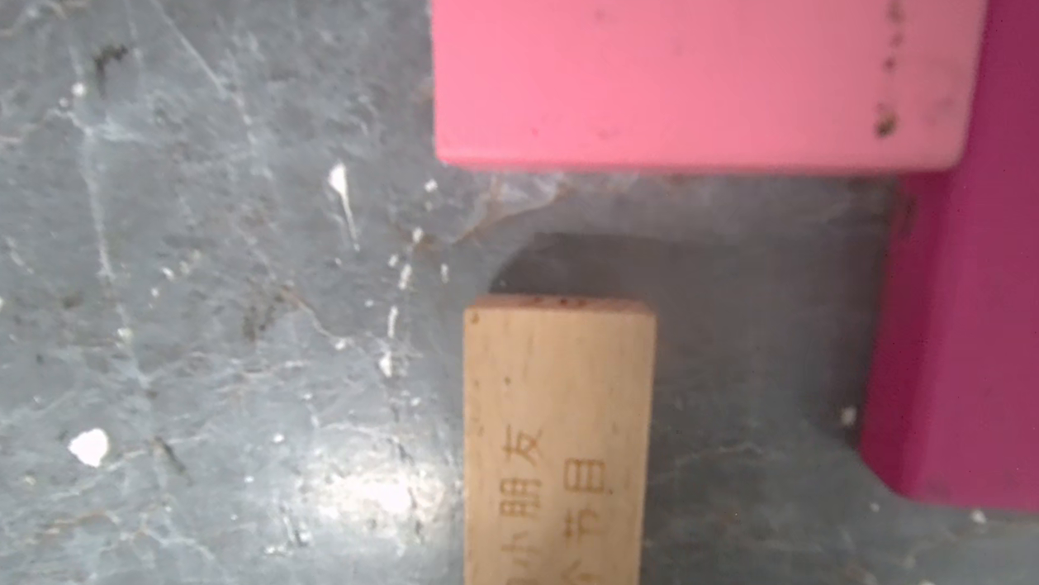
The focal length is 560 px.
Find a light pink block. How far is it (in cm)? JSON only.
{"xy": [737, 18], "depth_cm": 6.1}
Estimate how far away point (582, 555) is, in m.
0.08
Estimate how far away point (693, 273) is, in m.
0.08
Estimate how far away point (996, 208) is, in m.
0.06
